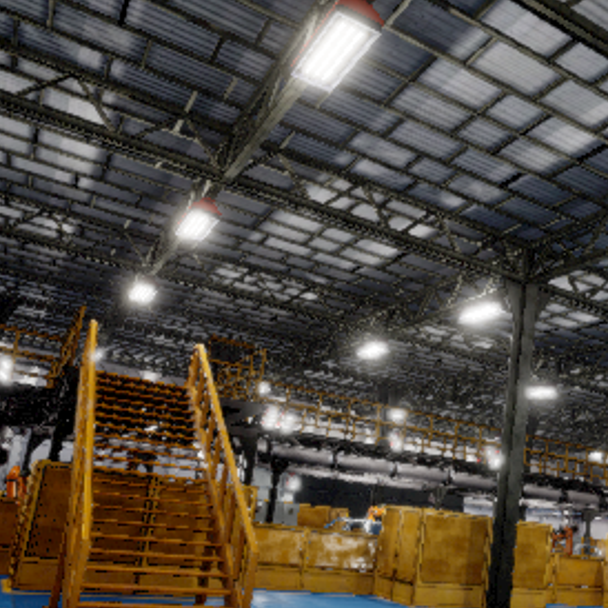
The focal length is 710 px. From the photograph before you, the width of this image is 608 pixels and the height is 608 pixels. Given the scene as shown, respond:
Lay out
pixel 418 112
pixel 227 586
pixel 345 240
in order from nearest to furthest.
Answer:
pixel 227 586 → pixel 418 112 → pixel 345 240

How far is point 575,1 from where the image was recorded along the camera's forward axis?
29.1 feet

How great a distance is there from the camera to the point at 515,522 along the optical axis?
15462 mm

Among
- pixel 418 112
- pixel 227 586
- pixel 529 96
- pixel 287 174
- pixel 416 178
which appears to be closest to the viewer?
pixel 227 586

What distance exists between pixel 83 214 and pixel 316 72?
1284 centimetres

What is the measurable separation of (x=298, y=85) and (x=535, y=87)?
395cm

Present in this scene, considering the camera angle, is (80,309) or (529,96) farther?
(80,309)

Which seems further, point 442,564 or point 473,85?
point 442,564

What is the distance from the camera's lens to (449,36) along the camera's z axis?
11251 mm

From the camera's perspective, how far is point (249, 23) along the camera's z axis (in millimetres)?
12147

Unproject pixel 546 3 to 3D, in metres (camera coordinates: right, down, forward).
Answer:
(2.98, -3.60, 8.63)

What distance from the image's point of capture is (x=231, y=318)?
29933mm

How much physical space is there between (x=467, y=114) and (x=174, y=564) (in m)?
10.1

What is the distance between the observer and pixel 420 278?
70.8ft

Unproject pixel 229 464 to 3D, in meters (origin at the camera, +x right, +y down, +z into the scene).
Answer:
(-1.12, 2.66, 11.82)

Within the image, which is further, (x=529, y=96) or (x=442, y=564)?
(x=442, y=564)

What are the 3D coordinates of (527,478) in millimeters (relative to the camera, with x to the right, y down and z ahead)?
(8390, 6534, 25059)

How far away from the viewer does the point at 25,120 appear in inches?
664

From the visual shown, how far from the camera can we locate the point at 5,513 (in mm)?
15206

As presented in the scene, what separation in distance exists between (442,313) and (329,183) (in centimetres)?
614

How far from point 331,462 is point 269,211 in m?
7.39

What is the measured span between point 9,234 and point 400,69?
41.5 ft

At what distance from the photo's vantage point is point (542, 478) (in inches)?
946
